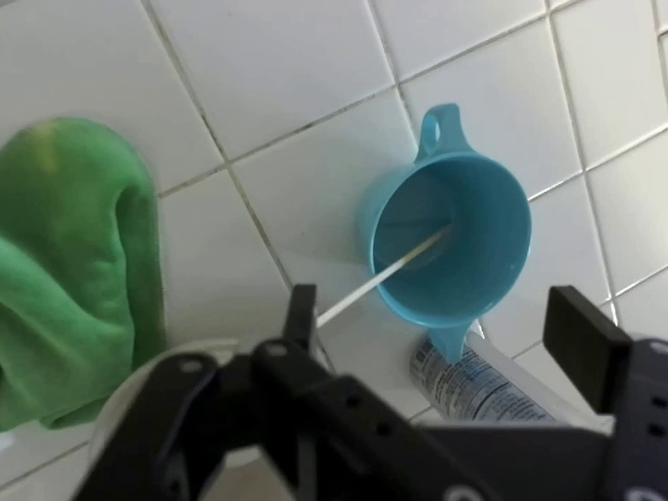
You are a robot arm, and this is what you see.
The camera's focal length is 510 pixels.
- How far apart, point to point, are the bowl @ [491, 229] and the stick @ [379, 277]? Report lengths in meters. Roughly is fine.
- 0.08 m.
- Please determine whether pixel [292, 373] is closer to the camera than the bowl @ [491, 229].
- Yep.
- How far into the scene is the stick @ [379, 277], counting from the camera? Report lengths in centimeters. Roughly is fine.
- 29 cm.
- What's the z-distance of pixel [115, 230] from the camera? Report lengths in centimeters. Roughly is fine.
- 27 cm.
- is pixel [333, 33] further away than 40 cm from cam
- Nope.
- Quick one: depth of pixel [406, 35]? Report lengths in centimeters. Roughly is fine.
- 30 cm.
